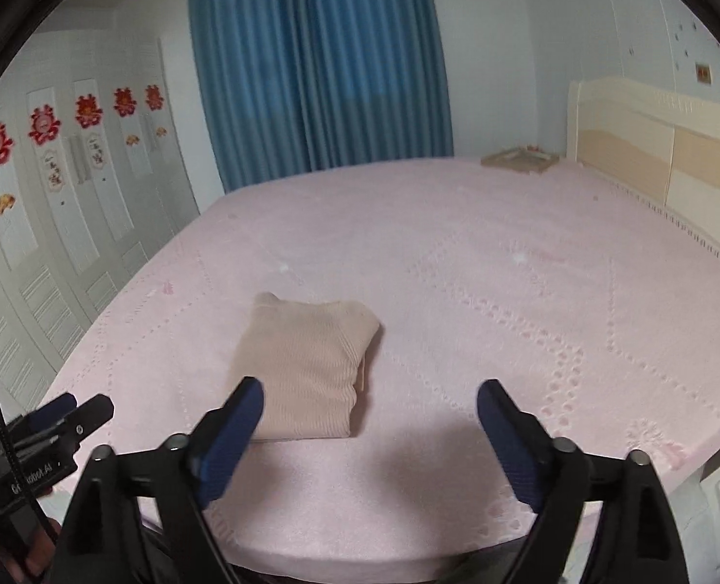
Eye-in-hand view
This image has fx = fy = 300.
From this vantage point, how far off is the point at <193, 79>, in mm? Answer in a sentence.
In camera coordinates, the point at <193, 79> has a depth of 1695 mm.

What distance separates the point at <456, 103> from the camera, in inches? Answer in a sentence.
From the lens, the point at <456, 103> is about 69.1 in away.

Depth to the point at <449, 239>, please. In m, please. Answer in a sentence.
Along the camera's viewing axis, the point at <449, 239> is 0.702 m out.

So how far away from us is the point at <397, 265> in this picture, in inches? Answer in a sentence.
Looking through the camera, the point at <397, 265> is about 25.1 in away.

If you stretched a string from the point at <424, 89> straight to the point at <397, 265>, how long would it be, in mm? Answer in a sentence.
The distance separating the point at <424, 89> and the point at <397, 265> is roughly 1773 mm.

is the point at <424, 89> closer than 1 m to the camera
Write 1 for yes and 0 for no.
0

